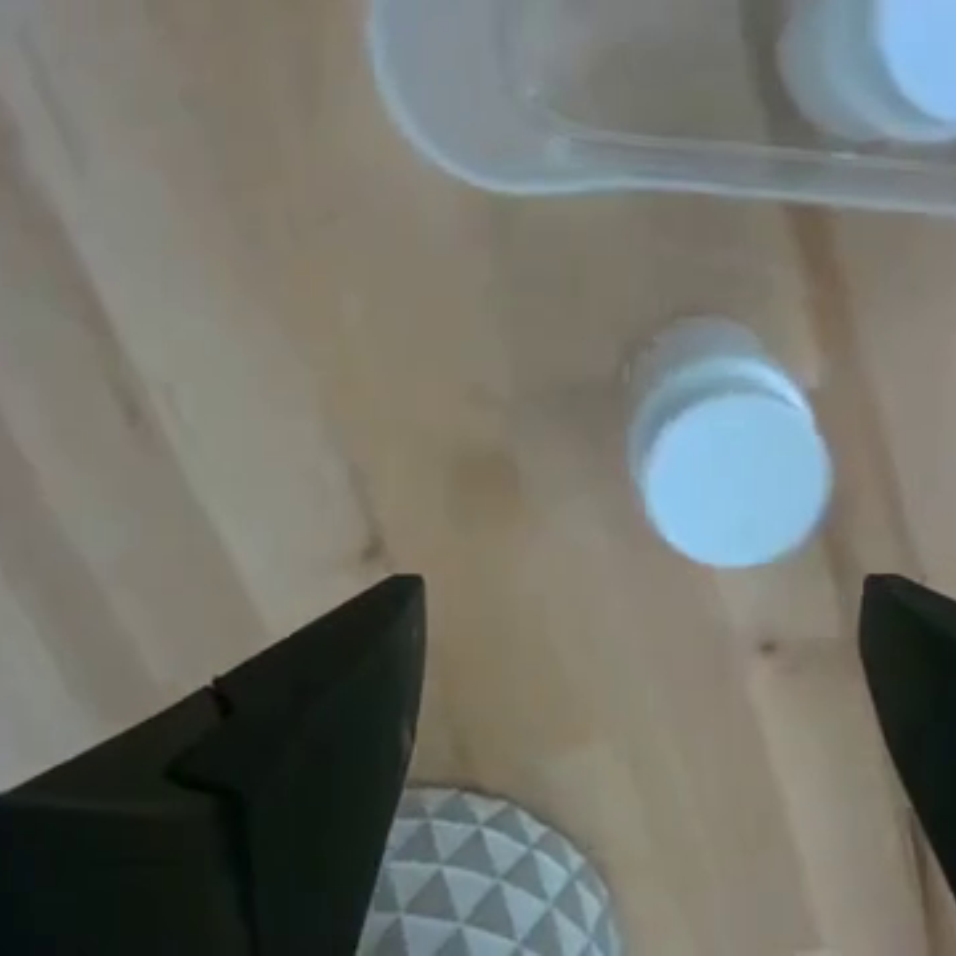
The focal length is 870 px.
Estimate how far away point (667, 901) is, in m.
0.33
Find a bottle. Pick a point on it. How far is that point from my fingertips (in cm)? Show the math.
Where the fingertips would meet: pixel (664, 621), depth ~ 10.9 cm
Bottle: pixel (734, 474), depth ~ 17.6 cm
Ahead = object depth - fingertip depth = 17.6 - 10.9 = 6.7 cm
Right of the fingertips ~ 2.1 cm
Down from the fingertips ~ -1.8 cm
Distance = sqrt(ahead**2 + right**2 + down**2) = sqrt(6.7**2 + 2.1**2 + (-1.8)**2) = 7.2 cm
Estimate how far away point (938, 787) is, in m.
0.09
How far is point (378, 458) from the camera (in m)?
0.26
